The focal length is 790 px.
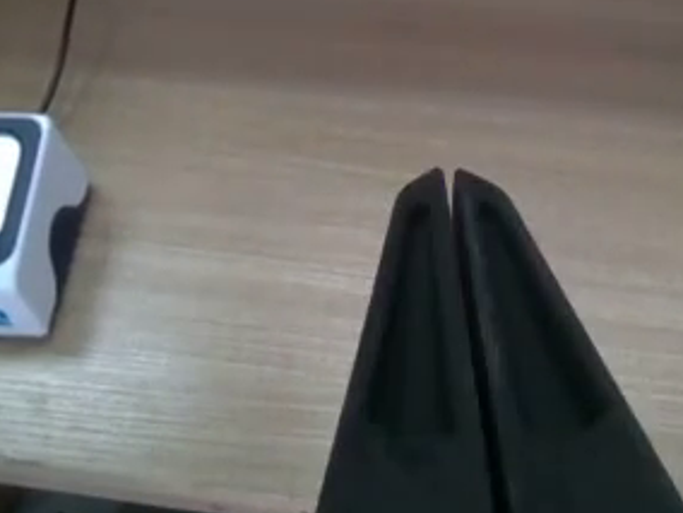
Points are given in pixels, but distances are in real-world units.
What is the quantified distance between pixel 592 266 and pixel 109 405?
28.5cm

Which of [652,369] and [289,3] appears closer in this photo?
[652,369]

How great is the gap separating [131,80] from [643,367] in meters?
0.38

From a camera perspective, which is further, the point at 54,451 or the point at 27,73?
the point at 27,73

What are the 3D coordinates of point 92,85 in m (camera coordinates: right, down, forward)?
(-0.172, -0.119, 0.548)

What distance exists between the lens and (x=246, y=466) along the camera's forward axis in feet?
1.33

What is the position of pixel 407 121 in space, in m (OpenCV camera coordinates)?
(0.045, -0.091, 0.520)

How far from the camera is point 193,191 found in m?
0.50

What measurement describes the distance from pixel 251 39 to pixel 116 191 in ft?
0.50

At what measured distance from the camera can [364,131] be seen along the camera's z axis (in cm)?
51.6

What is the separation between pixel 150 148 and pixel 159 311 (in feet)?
0.40

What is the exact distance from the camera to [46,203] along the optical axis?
0.44 meters

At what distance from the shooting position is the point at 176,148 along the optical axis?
0.52 meters

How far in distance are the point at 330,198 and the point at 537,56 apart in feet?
0.62

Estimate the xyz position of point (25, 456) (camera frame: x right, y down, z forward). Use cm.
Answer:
(-16.3, 10.3, 41.5)

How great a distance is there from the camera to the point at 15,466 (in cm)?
41.5

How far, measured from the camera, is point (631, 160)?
19.52 inches

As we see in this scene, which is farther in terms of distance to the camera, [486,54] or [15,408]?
[486,54]

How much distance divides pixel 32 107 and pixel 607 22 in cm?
41.1

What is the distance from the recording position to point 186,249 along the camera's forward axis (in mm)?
476

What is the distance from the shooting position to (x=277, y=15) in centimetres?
57.7
